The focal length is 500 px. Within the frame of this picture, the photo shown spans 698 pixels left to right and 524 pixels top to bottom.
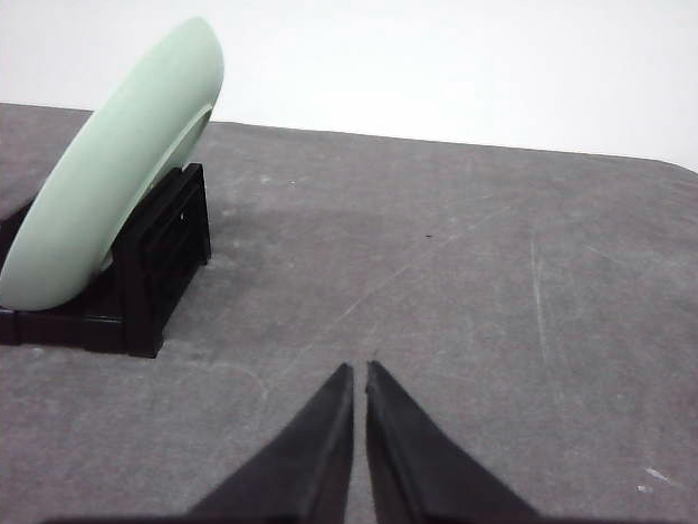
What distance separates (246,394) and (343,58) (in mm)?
502

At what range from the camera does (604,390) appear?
11.81 inches

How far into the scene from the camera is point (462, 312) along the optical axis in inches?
14.13

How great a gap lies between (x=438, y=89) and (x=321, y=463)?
0.65 meters

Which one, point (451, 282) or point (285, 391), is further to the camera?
point (451, 282)

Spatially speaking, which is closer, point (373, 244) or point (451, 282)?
point (451, 282)

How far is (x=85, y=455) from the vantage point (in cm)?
24.2

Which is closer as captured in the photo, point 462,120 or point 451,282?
point 451,282

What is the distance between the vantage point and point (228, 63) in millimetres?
661

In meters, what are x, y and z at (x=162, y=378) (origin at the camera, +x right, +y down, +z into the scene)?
(-0.105, 0.065, 0.287)

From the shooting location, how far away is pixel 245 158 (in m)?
0.59

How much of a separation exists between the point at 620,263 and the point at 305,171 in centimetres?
32.9

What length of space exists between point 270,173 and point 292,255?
0.572 feet

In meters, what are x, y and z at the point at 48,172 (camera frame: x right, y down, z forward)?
(-0.300, -0.089, 0.513)

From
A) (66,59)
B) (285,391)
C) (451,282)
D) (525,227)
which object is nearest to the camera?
(285,391)

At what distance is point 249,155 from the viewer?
1.937 ft

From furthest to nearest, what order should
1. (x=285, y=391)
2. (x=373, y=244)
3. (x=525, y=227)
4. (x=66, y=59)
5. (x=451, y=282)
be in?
(x=66, y=59) → (x=525, y=227) → (x=373, y=244) → (x=451, y=282) → (x=285, y=391)

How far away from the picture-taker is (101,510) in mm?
220

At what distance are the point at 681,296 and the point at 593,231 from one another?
0.11 m

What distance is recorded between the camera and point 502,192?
55.1 cm

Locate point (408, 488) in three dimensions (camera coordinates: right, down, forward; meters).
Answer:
(0.009, 0.033, 0.073)

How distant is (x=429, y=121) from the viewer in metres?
0.68

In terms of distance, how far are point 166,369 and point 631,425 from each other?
263 millimetres
